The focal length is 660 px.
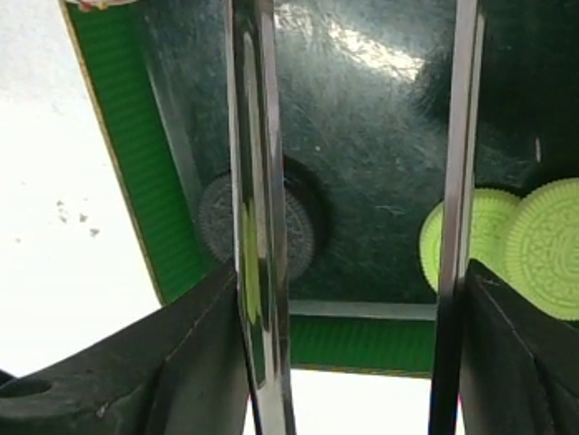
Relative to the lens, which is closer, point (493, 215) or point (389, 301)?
point (493, 215)

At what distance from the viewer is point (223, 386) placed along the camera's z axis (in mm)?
112

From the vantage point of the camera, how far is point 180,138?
0.24 metres

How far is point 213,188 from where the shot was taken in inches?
9.15

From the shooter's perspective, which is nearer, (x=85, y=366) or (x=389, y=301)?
(x=85, y=366)

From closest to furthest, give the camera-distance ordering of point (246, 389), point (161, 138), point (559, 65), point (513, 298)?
point (513, 298) < point (246, 389) < point (559, 65) < point (161, 138)

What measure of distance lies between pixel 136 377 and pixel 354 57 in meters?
0.14

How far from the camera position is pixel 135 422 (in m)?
0.07

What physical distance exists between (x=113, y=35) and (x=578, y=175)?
0.16m

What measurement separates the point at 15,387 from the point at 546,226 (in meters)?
0.15

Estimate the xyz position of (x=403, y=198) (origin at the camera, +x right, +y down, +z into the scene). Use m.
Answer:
(0.039, -0.006, 0.216)

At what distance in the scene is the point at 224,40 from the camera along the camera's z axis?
22.0 centimetres

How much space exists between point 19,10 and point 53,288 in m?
0.13

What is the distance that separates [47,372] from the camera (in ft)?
0.28

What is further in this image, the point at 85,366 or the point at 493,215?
the point at 493,215

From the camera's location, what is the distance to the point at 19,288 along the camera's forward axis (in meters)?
0.33

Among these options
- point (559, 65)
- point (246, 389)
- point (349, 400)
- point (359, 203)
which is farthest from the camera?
point (349, 400)

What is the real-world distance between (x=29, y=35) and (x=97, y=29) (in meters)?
0.05

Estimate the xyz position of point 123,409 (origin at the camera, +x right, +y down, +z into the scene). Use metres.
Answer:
(-0.016, 0.019, 0.069)

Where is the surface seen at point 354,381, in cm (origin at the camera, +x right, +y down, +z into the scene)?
(2.7, 6.6, 26.7)

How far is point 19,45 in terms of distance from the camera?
0.858ft

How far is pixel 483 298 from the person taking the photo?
11.2 cm
